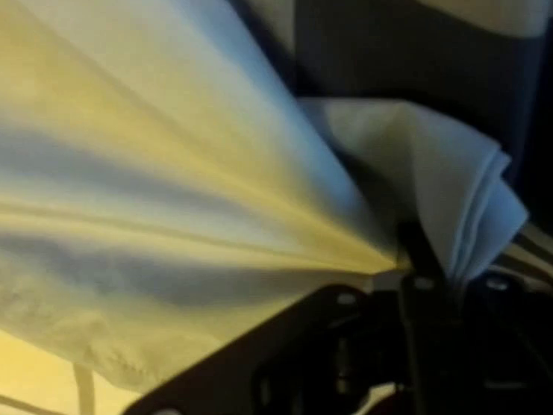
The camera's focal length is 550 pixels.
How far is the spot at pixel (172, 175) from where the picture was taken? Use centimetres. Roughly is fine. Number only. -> 17
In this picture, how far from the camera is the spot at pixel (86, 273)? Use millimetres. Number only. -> 200
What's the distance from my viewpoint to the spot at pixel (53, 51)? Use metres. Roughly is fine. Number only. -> 0.16
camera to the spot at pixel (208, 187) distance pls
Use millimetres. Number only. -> 167
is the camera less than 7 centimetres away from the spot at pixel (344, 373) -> no
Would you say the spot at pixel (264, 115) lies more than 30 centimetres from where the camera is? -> no
